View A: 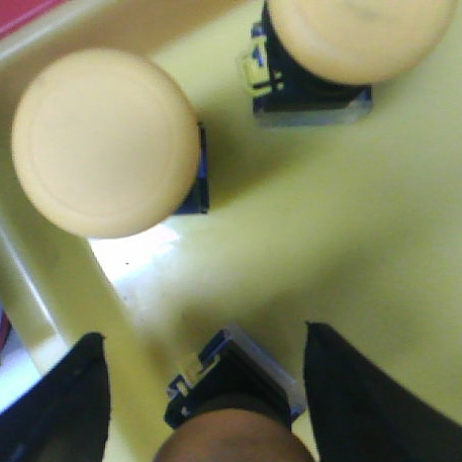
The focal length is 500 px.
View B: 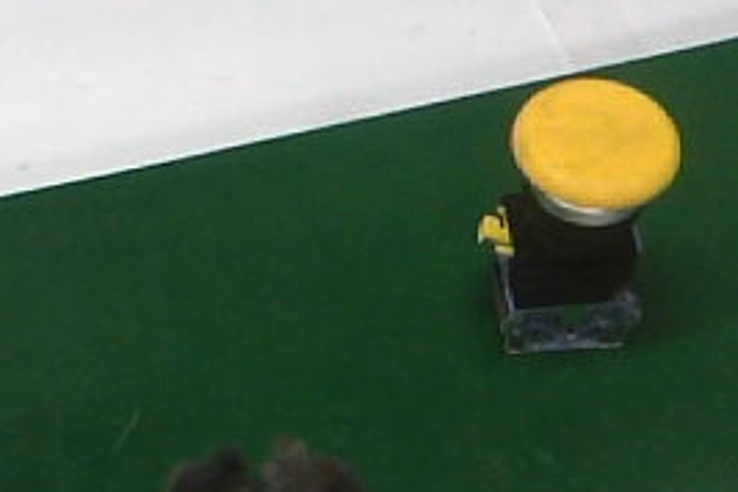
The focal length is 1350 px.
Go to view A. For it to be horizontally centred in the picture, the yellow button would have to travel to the right.
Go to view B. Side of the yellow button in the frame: right.
